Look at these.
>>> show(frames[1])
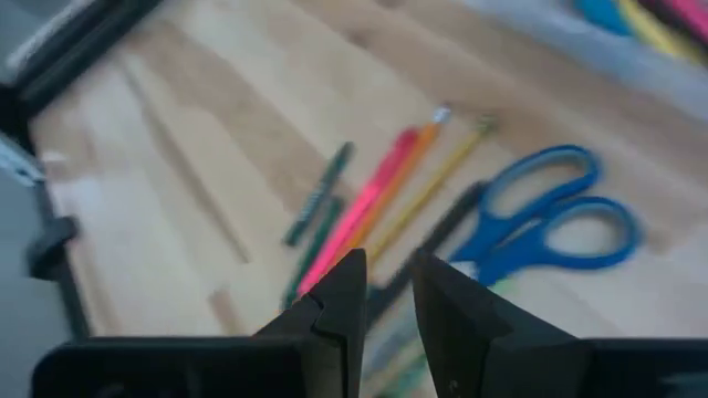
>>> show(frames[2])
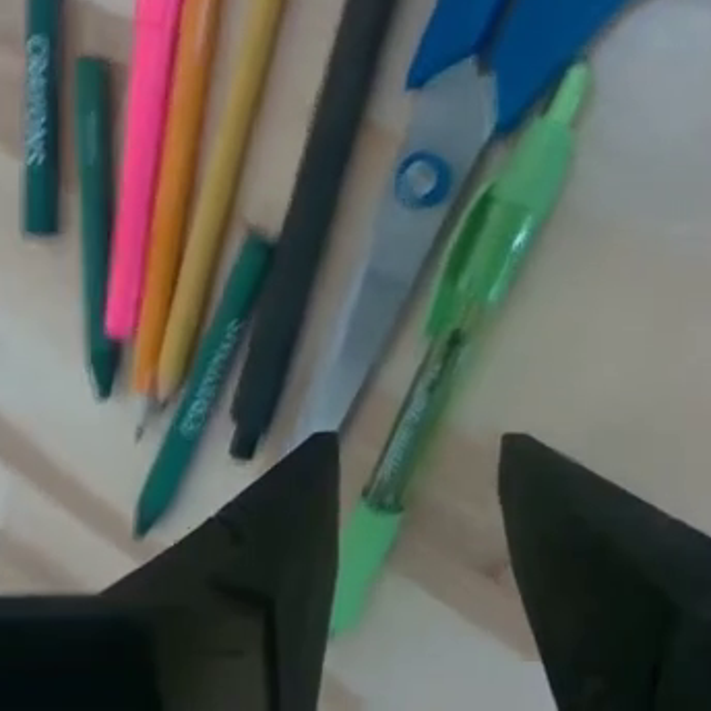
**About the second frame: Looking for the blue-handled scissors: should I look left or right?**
right

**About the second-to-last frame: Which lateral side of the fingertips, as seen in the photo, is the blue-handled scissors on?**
right

